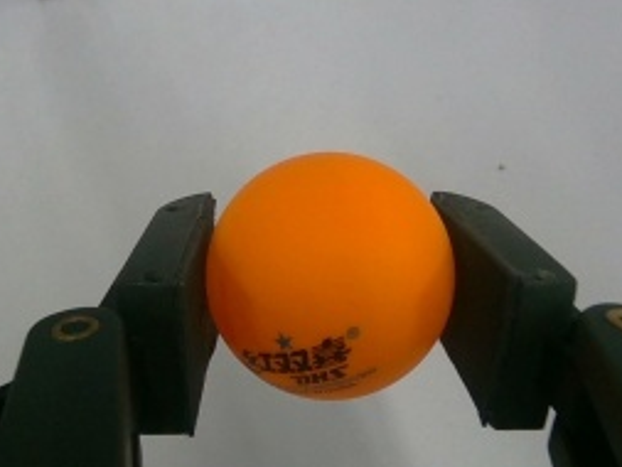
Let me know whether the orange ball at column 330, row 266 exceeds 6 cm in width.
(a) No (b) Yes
a
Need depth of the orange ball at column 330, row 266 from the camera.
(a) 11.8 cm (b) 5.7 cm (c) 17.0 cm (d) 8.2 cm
d
